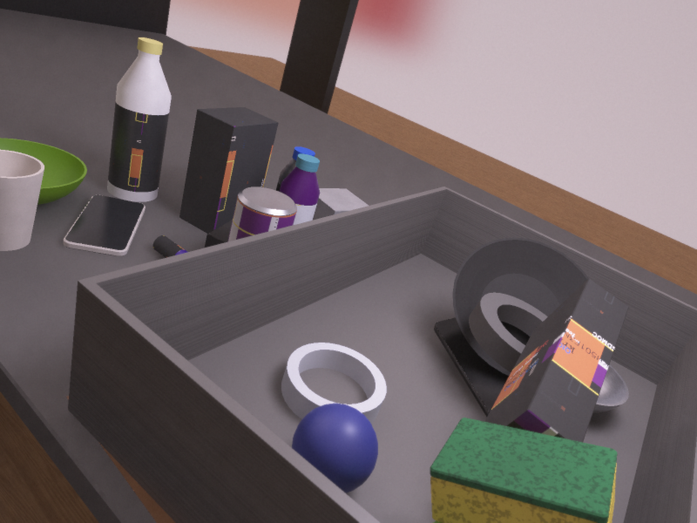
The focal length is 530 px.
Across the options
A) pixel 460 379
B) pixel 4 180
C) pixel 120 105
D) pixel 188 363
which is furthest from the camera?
pixel 120 105

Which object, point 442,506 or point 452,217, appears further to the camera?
point 452,217

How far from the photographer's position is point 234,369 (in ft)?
1.66

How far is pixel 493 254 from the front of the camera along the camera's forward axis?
0.64 meters

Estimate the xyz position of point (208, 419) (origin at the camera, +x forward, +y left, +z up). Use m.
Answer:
(0.314, 0.082, -0.093)

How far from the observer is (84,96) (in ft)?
3.61

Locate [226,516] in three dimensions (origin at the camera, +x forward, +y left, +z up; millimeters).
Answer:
(326, 75, -156)

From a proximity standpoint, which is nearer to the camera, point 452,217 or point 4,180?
point 4,180

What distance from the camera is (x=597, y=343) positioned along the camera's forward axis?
424mm

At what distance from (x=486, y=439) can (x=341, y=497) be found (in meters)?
0.12

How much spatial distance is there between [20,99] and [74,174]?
15.34 inches

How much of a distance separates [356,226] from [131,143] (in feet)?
1.08

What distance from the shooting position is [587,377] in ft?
1.30

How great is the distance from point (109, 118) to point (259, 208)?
0.63 meters

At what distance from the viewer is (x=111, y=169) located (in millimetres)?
741

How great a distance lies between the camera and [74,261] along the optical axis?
1.928ft

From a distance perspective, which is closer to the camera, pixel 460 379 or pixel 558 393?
pixel 558 393

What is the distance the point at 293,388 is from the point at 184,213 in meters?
0.37

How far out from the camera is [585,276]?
63.5 centimetres

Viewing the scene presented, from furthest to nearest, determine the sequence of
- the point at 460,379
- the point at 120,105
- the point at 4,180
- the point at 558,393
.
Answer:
the point at 120,105 > the point at 460,379 > the point at 4,180 > the point at 558,393

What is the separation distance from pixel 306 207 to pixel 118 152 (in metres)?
0.27

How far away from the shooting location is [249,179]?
29.37 inches

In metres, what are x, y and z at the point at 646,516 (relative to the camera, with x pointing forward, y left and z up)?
(0.425, -0.237, -0.203)
